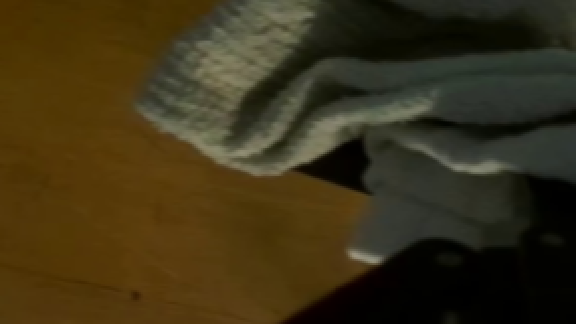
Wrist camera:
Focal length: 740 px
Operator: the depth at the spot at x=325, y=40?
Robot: 8.2 in
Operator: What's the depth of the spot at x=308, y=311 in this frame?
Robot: 4.3 in
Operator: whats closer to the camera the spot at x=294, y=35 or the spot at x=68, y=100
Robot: The spot at x=294, y=35
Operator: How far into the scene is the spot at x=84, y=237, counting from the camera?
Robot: 16.7 in
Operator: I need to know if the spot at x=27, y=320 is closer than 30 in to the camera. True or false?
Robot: True
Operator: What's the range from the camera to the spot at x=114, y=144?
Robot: 15.7 in
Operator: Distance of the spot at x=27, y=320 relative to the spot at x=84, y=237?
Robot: 2.6 in
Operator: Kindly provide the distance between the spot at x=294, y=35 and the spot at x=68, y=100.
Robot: 8.5 in
